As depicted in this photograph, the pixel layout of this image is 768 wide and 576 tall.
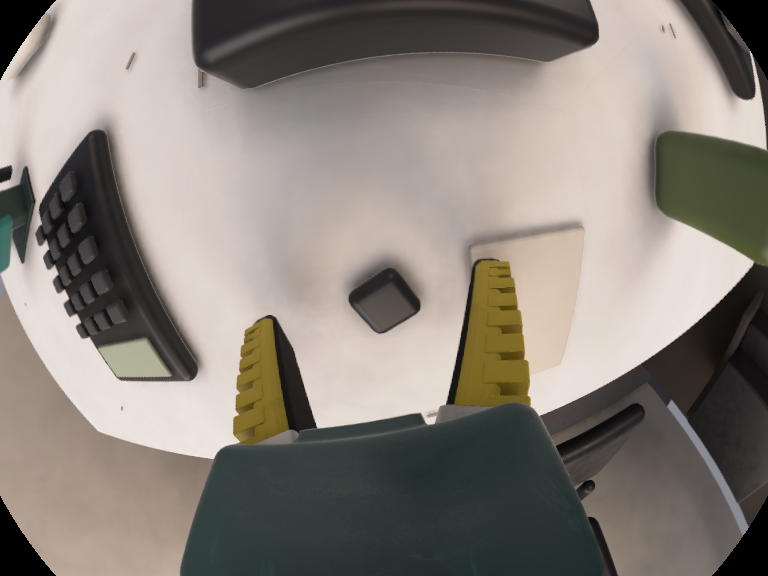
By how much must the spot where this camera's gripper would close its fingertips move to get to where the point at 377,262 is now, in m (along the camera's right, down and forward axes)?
(0.001, -0.027, 0.011)

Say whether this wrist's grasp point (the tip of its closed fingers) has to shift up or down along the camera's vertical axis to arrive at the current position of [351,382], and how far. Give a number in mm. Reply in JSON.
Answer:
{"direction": "down", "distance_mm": 61}

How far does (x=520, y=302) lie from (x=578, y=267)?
5.3 cm

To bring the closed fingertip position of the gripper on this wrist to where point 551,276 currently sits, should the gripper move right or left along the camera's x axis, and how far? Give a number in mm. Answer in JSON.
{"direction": "right", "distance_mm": 118}

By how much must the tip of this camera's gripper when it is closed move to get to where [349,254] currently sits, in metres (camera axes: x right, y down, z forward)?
(-0.015, -0.031, 0.008)

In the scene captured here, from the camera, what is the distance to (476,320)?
0.086 meters

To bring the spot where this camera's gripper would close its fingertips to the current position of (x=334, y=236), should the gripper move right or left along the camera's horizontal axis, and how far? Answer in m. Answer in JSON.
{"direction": "left", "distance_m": 0.023}

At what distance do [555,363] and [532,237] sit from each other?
128 millimetres

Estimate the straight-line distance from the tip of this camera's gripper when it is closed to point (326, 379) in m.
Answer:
0.089

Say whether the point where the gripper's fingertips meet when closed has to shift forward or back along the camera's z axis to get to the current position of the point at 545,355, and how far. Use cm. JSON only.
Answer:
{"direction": "forward", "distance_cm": 4.8}

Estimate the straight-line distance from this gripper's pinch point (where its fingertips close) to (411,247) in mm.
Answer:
41

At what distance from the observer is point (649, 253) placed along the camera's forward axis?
0.154 meters

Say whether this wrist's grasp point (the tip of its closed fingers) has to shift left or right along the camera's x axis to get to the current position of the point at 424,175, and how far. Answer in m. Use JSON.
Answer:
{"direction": "right", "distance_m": 0.026}

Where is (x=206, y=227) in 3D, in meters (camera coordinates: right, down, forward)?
(-0.110, -0.037, 0.134)

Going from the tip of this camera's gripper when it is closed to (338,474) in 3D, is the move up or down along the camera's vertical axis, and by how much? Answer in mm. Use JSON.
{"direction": "down", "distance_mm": 22}

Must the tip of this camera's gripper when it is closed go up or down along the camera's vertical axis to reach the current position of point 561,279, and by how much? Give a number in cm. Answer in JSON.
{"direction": "up", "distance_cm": 1.8}

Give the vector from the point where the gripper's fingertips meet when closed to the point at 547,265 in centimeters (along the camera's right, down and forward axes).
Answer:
(11.2, -2.7, 1.0)

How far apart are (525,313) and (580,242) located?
64 mm

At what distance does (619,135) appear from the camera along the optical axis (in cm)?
11.1

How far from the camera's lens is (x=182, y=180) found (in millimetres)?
119
